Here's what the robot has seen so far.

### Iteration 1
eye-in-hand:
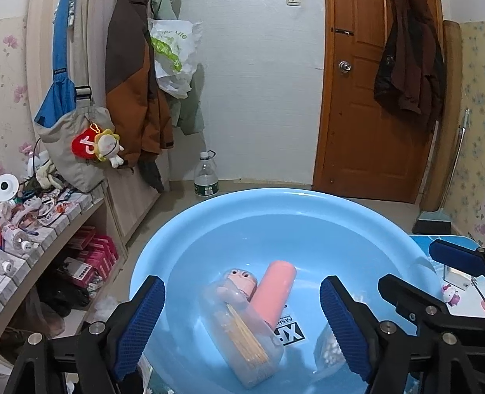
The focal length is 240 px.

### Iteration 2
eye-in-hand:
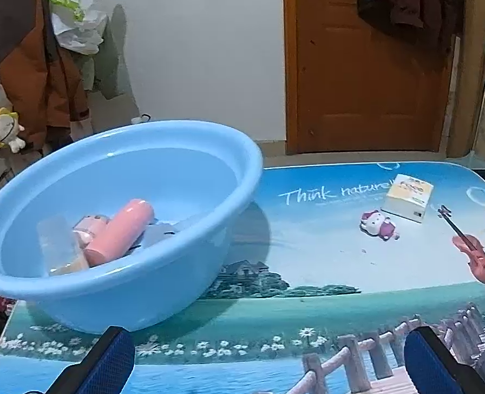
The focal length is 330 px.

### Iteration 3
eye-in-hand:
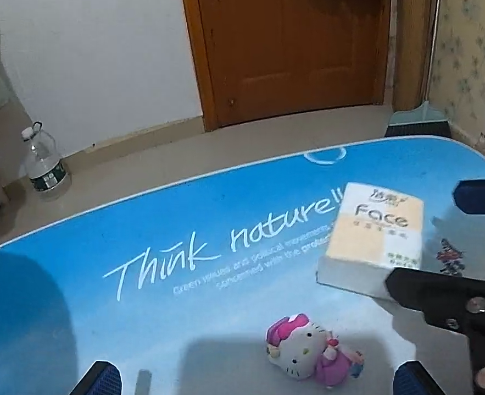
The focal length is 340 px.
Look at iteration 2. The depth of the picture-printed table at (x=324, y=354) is 20 cm.
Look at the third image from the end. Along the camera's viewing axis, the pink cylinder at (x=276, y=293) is 23 cm out.
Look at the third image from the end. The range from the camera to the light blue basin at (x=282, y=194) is 28 cm.
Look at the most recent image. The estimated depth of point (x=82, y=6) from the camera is 103 cm.
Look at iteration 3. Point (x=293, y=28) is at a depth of 129 cm.
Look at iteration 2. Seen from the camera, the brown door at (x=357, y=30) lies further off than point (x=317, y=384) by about 118 cm.
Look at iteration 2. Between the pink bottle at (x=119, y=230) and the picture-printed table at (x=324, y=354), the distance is 22 cm.
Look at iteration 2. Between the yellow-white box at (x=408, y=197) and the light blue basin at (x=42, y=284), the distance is 33 cm.
